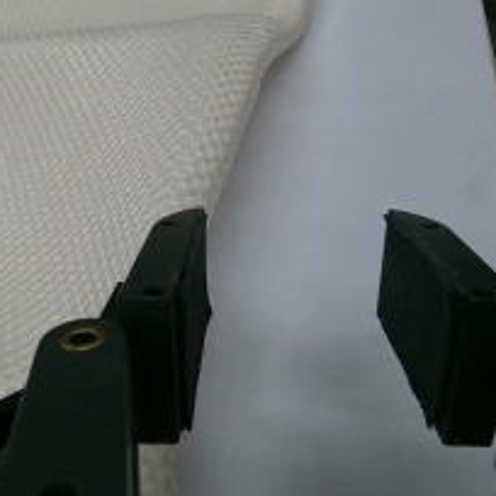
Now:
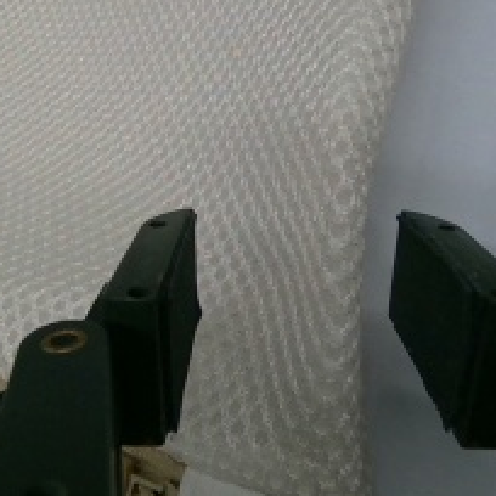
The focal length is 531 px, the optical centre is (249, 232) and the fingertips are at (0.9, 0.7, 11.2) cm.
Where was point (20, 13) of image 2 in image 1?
out of view
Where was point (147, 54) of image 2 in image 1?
[26, 191]
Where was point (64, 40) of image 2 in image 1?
out of view
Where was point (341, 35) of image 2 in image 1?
[165, 166]
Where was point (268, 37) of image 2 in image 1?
[117, 172]
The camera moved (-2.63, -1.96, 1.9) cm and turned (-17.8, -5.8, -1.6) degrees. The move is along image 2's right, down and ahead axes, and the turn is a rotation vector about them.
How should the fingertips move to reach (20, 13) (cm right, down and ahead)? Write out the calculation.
Same point in image 1: out of view, so can't triangulate
Depth by eye ≈ 18.7 cm
Right of the camera = (x - centre x) * depth / focal length = (20 - 249) * 18.7 / 531 = -8.1 cm
Down from the camera = (y - centre y) * depth / focal length = (13 - 232) * 18.7 / 531 = -7.7 cm
From the fingertips = (right, down, depth) - fingertips = (-8.1, -7.7, 18.7) - (0.9, 0.7, 11.2) = (-9.0, -8.4, 7.5) cm
If I closed now, would that point be between the fingertips? no
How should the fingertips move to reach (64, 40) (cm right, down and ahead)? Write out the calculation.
Same point in image 1: out of view, so can't triangulate
Depth by eye ≈ 18.0 cm
Right of the camera = (x - centre x) * depth / focal length = (64 - 249) * 18.0 / 531 = -6.3 cm
Down from the camera = (y - centre y) * depth / focal length = (40 - 232) * 18.0 / 531 = -6.5 cm
From the fingertips = (right, down, depth) - fingertips = (-6.3, -6.5, 18.0) - (0.9, 0.7, 11.2) = (-7.2, -7.2, 6.8) cm
If I closed now, would that point be between the fingertips? no
